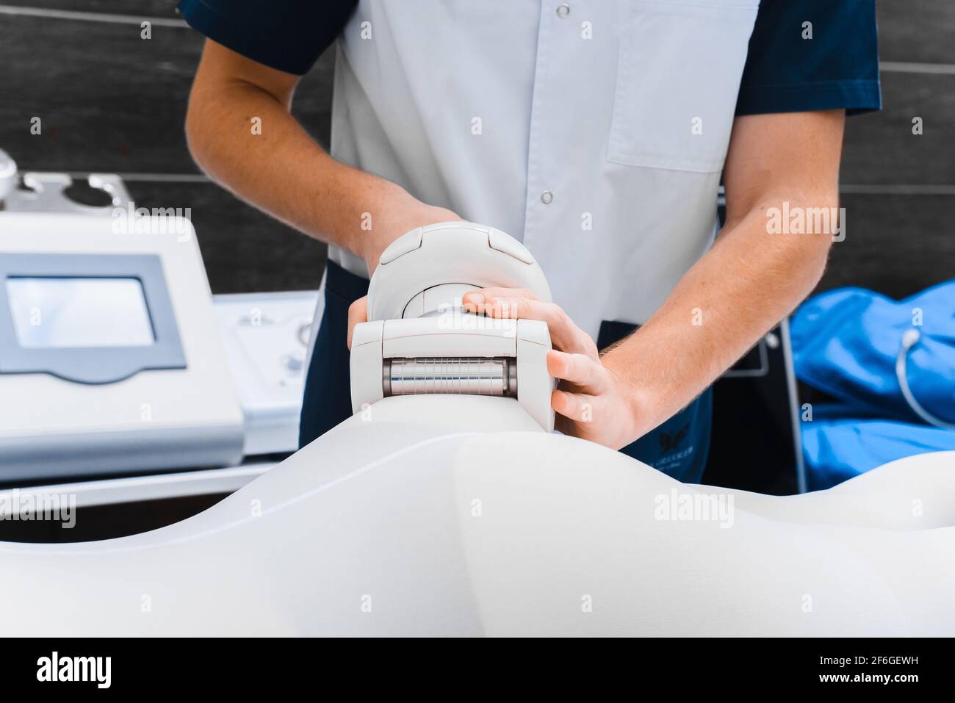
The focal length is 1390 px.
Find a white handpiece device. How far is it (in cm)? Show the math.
Position in the image: (444, 330)
Endpoints: (368, 300), (549, 347)
Apparent size = √((549 − 368)² + (347 − 300)²) = 187 px
Actual size ≈ 12.4 cm
Depth = focal length × actual size / apparent size = 1390 × 12.4 / 187 = 92.2 cm
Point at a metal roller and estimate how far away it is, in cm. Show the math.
Position in the image: (449, 376)
Endpoints: (382, 375), (516, 376)
Apparent size = √((516 − 382)² + (376 − 375)²) = 134 px
Actual size ≈ 8.8 cm
Depth = focal length × actual size / apparent size = 1390 × 8.8 / 134 = 91.3 cm
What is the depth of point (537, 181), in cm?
127.9
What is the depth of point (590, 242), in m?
1.304
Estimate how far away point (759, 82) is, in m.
1.316
